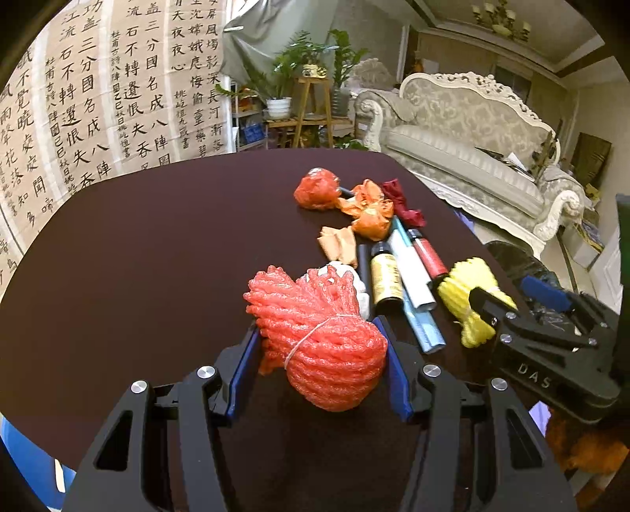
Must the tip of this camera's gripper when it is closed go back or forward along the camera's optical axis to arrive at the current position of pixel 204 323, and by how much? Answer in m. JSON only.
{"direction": "forward", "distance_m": 0.036}

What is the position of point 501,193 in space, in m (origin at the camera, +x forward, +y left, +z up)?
(1.205, -1.205, 0.471)

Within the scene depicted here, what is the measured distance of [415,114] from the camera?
1768 millimetres

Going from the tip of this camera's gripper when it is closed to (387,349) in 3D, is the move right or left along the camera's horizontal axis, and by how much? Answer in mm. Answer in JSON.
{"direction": "right", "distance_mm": 29}

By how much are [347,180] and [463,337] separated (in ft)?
0.918

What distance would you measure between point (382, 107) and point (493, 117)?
105.2cm

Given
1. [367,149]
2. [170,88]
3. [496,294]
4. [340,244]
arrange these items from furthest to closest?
1. [367,149]
2. [170,88]
3. [340,244]
4. [496,294]

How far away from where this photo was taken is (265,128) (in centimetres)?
149.5

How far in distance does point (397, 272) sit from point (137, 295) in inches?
9.18

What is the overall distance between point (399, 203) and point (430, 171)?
1.539m

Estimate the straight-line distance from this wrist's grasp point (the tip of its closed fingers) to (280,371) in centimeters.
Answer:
4.6

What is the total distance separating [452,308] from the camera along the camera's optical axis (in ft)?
0.591

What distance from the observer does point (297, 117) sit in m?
1.271

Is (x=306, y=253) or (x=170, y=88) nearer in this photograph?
(x=306, y=253)

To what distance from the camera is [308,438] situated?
117 millimetres

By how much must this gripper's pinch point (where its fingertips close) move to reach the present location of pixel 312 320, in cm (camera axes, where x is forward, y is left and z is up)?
(-3.6, 0.2, 1.3)

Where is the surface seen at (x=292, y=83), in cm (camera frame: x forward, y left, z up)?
(116.2, 15.6, 110.7)

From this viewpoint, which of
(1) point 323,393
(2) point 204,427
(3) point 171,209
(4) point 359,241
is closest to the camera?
(2) point 204,427

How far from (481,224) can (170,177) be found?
1.868 metres

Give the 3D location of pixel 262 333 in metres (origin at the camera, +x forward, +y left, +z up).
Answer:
(0.102, 0.025, -0.030)

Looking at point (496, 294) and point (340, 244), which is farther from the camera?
point (340, 244)

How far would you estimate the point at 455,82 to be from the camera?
58.15 inches

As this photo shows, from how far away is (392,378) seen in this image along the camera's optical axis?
8.2cm

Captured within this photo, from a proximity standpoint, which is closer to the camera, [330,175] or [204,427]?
[204,427]

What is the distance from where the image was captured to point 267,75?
3.513ft

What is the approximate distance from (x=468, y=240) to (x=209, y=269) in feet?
1.008

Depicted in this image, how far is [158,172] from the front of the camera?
367 mm
